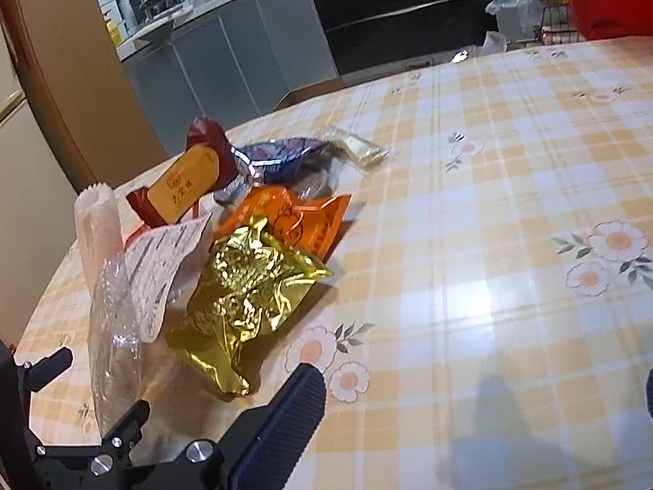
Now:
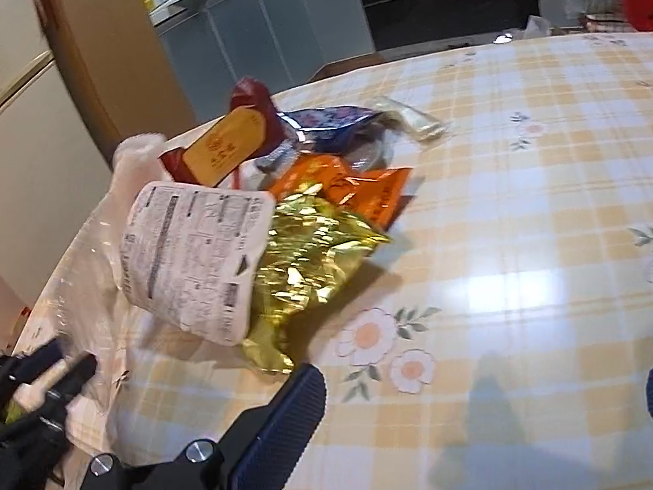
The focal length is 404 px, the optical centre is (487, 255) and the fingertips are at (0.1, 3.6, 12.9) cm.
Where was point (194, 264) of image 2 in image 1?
[156, 297]
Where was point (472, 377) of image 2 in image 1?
[402, 385]
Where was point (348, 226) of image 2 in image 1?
[293, 259]
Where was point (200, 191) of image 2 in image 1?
[161, 228]
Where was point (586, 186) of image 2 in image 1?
[514, 199]
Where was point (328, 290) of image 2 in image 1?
[278, 318]
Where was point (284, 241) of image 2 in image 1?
[236, 273]
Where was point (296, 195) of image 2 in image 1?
[244, 229]
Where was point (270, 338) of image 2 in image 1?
[228, 362]
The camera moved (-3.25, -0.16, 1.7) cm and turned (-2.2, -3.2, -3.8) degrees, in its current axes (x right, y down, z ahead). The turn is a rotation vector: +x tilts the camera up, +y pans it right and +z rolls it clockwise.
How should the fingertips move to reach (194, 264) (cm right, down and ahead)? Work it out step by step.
In image 1: (156, 297)
Lens distortion: too large to triangulate
Estimated depth ~ 23.4 cm
Right of the camera ~ -21.1 cm
Down from the camera ~ 0.7 cm
From the fingertips = (right, down, depth) - fingertips = (-21.1, 0.7, 23.4) - (0.1, 3.6, 12.9) = (-21.2, -2.9, 10.5) cm
If I closed now, would that point be between the fingertips? no
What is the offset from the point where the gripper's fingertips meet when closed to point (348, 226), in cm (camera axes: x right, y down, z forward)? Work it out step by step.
In image 1: (293, 259)
Lens distortion: too large to triangulate
Estimated depth ~ 25.9 cm
Right of the camera ~ -9.4 cm
Down from the camera ~ -2.0 cm
From the fingertips = (right, down, depth) - fingertips = (-9.4, -2.0, 25.9) - (0.1, 3.6, 12.9) = (-9.5, -5.6, 13.0) cm
If I closed now, would that point be between the fingertips? no
